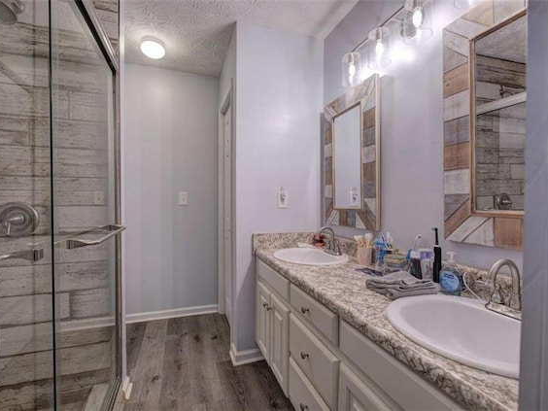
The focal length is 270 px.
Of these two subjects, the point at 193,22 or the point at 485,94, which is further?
the point at 193,22

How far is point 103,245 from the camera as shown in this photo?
1.46 m

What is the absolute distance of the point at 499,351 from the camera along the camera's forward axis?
0.77 meters

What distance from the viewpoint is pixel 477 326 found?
84cm

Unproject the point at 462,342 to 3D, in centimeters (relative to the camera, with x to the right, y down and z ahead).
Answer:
(57, 42, 84)

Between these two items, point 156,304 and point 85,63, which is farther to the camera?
point 156,304

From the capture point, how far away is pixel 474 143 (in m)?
1.04

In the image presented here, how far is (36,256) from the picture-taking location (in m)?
1.12

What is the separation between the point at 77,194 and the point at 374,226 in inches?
61.9

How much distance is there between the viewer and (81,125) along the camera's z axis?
1333mm

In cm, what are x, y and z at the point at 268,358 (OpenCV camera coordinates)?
(-4, 93, 164)

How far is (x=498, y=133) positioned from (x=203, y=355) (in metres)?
2.15

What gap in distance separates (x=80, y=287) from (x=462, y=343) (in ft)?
5.29

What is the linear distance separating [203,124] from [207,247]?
4.07ft

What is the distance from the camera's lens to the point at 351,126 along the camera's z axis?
1.76m

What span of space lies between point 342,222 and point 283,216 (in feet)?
1.43

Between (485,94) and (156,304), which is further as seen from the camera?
(156,304)

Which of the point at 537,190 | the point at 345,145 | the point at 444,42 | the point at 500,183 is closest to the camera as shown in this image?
the point at 537,190

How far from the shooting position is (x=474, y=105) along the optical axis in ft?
3.41

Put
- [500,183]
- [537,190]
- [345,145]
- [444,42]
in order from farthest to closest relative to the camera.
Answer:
[345,145] → [444,42] → [500,183] → [537,190]

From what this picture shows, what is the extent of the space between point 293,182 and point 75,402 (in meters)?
1.74

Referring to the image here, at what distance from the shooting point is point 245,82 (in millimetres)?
1891

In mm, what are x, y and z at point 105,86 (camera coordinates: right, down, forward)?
(-958, -671, 1505)
